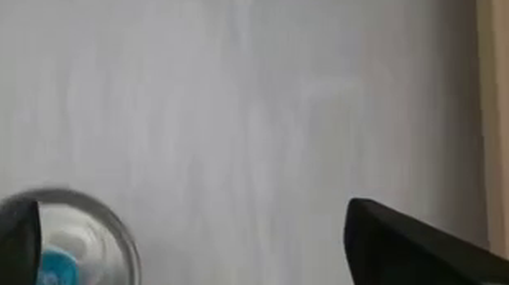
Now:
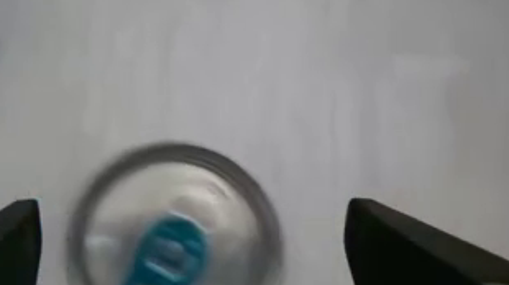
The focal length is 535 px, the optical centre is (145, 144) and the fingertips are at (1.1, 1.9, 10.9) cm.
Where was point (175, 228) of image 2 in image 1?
[52, 260]
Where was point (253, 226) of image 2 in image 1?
[118, 257]
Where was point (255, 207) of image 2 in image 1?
[120, 240]
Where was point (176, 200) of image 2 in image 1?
[54, 236]
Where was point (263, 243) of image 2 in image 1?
[127, 271]
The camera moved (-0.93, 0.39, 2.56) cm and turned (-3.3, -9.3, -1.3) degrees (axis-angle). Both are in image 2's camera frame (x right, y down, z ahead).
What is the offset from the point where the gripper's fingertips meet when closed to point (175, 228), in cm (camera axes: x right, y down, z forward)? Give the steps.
In image 1: (52, 260)
Lens distortion: small
Without the rotation = (52, 260) rotated by (3.3, 9.3, 1.3) degrees = (138, 225)
Parallax in x = 138 - 175 = -37 px
Pixels from centre = 138 - 145 = -7 px
Depth = (focal length × move right - pixels from centre × move ahead) / parallax = (535 × (-0.93) - (-7) × 2.56) / (-37) = (-497.55 - (-17.92)) / (-37) = -479.63 / (-37) = 13.0 cm
Right of the camera = (x - centre x) × depth / focal length = (175 - 145) × 13.0 / 535 = 0.7 cm
Down from the camera = (y - centre y) × depth / focal length = (228 - 144) × 13.0 / 535 = 2.0 cm
From the fingertips = (right, down, depth) - fingertips = (0.7, 2.0, 13.0) - (1.1, 1.9, 10.9) = (-0.4, 0.1, 2.1) cm
Between the fingers? no
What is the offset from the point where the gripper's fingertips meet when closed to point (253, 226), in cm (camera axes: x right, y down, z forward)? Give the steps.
In image 1: (118, 257)
Lens distortion: small
Without the rotation = (118, 257) rotated by (3.3, 9.3, 1.3) degrees = (203, 226)
Parallax in x = 203 - 253 = -50 px
Pixels from centre = 203 - 145 = 58 px
Depth = (focal length × move right - pixels from centre × move ahead) / parallax = (535 × (-0.93) - 58 × 2.56) / (-50) = (-497.55 - 148.48) / (-50) = -646.03 / (-50) = 12.9 cm
Right of the camera = (x - centre x) × depth / focal length = (253 - 145) × 12.9 / 535 = 2.6 cm
Down from the camera = (y - centre y) × depth / focal length = (226 - 144) × 12.9 / 535 = 2.0 cm
From the fingertips = (right, down, depth) - fingertips = (2.6, 2.0, 12.9) - (1.1, 1.9, 10.9) = (1.5, 0.1, 2.0) cm
Between the fingers? no
